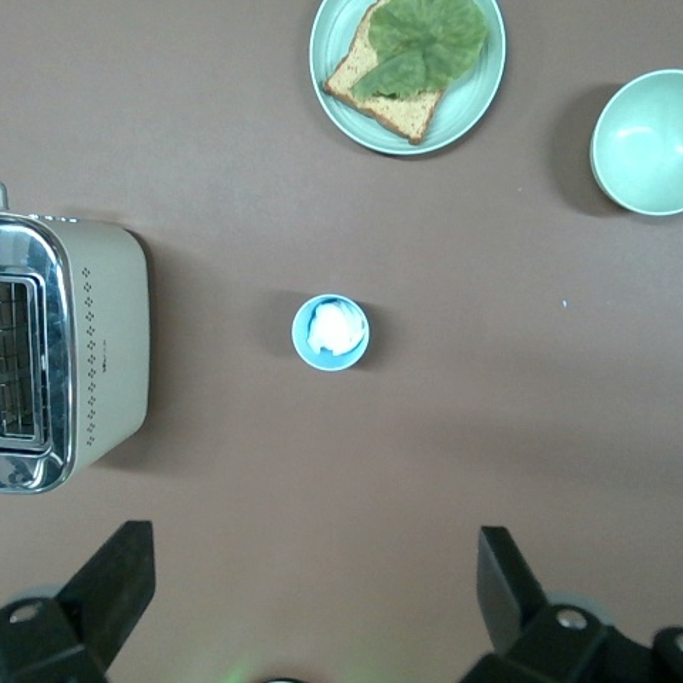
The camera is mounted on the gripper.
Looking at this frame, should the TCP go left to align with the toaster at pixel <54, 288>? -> Yep
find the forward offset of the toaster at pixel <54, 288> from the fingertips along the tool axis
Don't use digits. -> Thirty-one centimetres
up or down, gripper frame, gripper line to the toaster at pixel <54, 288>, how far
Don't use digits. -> Up nine centimetres
